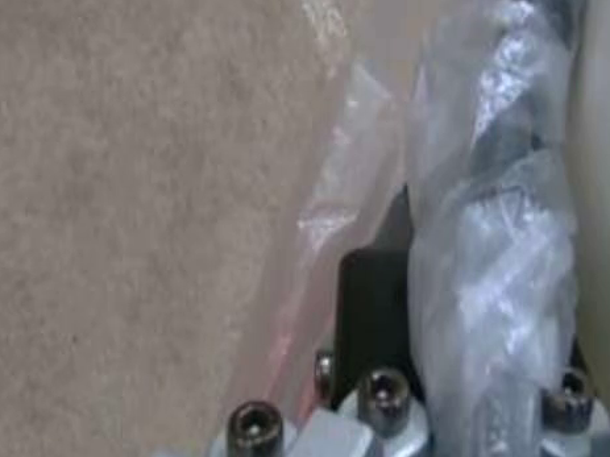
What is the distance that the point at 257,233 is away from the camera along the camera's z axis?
578 millimetres

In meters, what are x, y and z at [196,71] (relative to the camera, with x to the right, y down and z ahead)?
(-0.096, -0.108, 0.603)

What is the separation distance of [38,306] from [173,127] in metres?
0.16

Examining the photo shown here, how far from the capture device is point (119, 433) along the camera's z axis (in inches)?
19.21

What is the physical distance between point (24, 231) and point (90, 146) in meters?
0.07

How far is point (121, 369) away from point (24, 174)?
5.35 inches

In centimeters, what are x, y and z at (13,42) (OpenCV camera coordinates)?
(-23.2, -11.3, 54.5)

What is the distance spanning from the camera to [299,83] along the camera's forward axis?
25.33 inches

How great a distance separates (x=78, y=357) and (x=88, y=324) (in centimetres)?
2.0

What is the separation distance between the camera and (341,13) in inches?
27.26

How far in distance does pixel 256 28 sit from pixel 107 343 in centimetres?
27.5

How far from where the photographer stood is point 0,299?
0.48 metres

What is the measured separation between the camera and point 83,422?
0.48 meters

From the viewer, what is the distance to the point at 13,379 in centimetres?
47.3

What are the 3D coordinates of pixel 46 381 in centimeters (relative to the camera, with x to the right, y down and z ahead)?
(-18.3, 8.2, 48.1)

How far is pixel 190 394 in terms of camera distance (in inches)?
20.28

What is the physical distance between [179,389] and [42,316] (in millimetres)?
107

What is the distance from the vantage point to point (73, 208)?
1.719 ft
